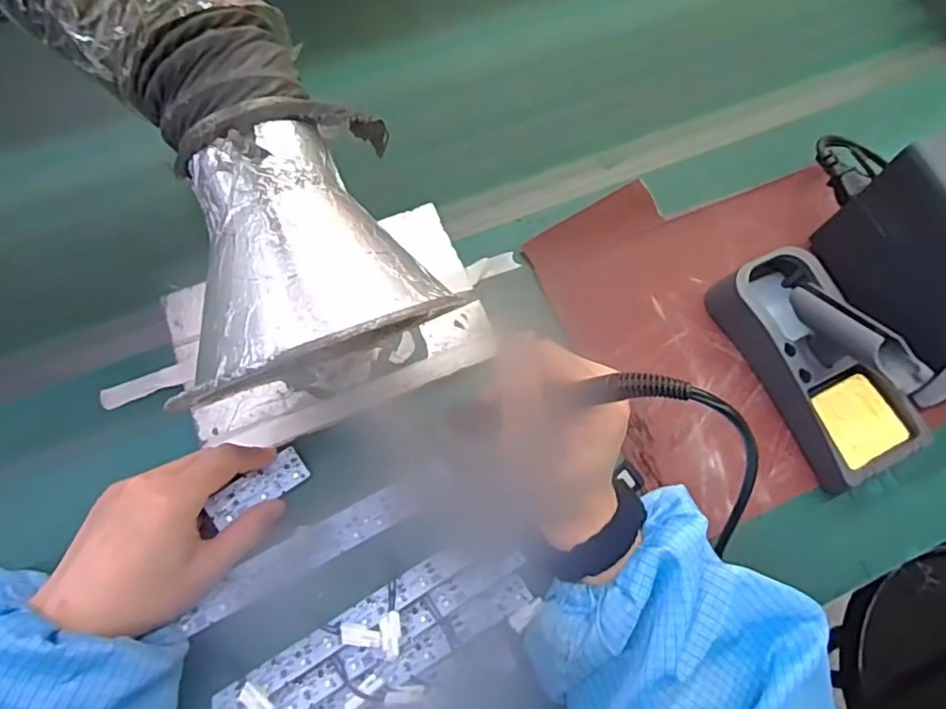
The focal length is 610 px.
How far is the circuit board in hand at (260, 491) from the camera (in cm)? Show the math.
Opposite edges: (198, 524), (303, 460)
Physical span ≈ 8.1 cm
Span in the image = √((303 - 198)² + (524 - 460)²) = 123 px
Depth = focal length · physical span / span in the image = 610 · 8.1 / 123 = 40.2 cm
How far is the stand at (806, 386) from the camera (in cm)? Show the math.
Opposite edges: (762, 255), (896, 462)
Physical span ≈ 17.1 cm
Span in the image = √((896 - 762)² + (462 - 255)²) = 247 px
Depth = focal length · physical span / span in the image = 610 · 17.1 / 247 = 42.2 cm
